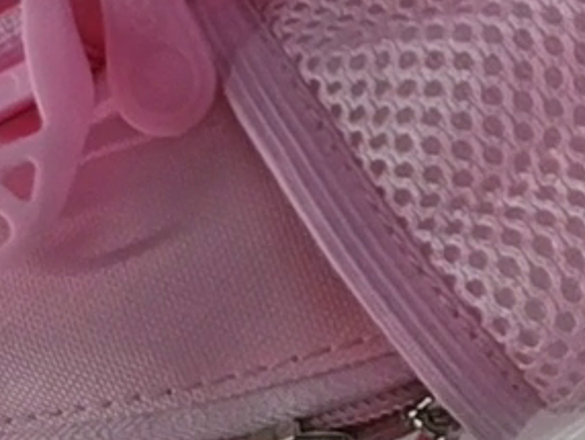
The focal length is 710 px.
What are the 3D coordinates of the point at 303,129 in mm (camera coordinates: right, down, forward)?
(1, -11, 86)

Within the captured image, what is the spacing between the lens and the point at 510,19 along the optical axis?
0.08 meters

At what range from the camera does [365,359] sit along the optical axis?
0.313ft

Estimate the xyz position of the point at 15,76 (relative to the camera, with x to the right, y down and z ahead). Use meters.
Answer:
(-0.035, -0.017, 0.082)

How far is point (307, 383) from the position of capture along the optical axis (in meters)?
0.10

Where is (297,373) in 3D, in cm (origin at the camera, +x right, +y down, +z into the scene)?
(0.1, 2.1, 9.5)

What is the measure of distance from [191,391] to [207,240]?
0.02 meters

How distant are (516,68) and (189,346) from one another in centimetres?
5.6

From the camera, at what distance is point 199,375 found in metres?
0.09

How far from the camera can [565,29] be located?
0.08 m

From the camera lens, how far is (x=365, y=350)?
0.10 meters

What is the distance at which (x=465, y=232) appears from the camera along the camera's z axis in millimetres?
86

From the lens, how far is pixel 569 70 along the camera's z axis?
0.272 feet

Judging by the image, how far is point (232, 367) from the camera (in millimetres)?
94

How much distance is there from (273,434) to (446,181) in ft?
0.14

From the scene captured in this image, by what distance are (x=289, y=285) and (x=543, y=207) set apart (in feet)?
0.11
